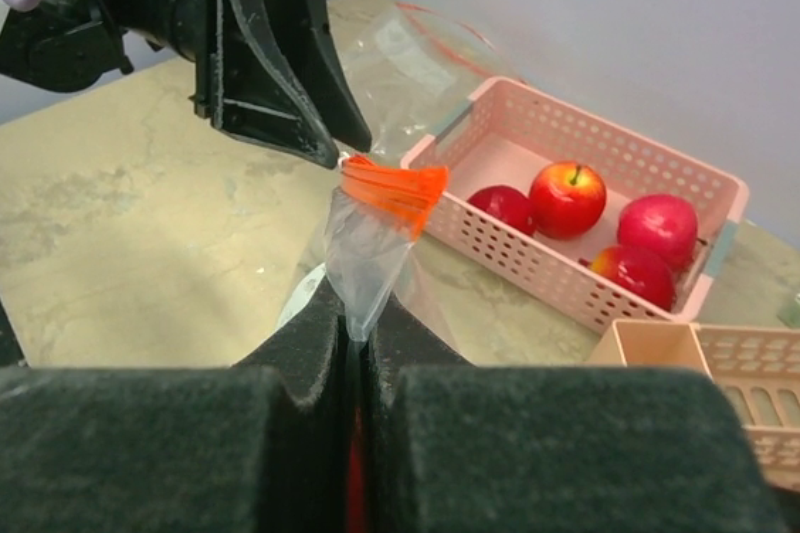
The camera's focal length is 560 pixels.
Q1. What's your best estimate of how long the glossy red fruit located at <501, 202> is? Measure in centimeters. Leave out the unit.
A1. 5.8

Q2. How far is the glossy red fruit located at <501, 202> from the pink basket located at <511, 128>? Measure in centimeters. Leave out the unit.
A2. 18.2

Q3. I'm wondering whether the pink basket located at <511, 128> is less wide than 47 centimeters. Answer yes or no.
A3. Yes

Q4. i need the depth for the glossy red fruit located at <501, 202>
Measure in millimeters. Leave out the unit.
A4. 548

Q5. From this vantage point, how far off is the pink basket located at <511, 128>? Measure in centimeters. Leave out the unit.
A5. 69.5

